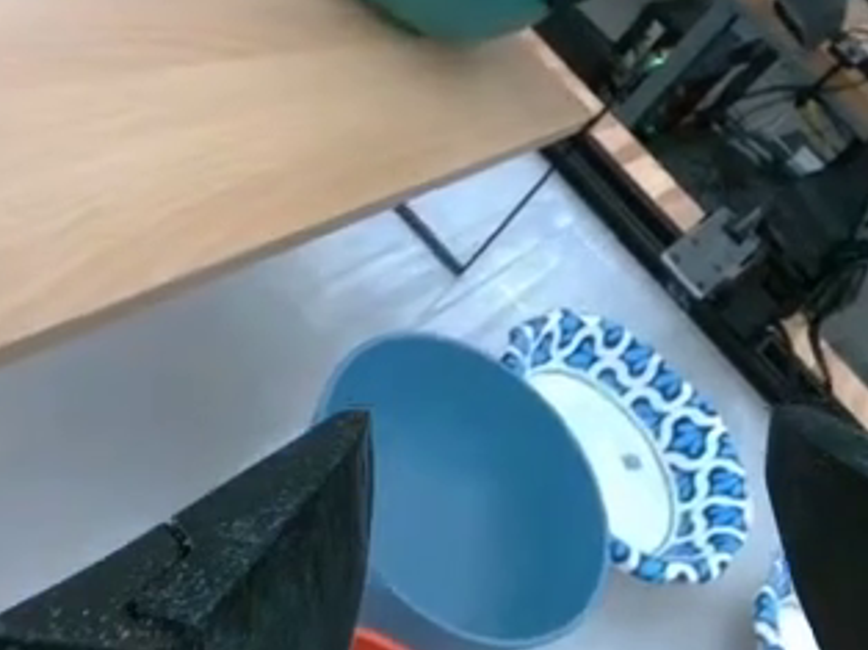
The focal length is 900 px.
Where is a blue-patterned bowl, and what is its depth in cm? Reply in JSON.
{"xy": [642, 421], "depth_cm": 60.0}
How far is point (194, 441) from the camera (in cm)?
41.1
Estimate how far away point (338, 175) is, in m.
0.34
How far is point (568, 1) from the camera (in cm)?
41.6
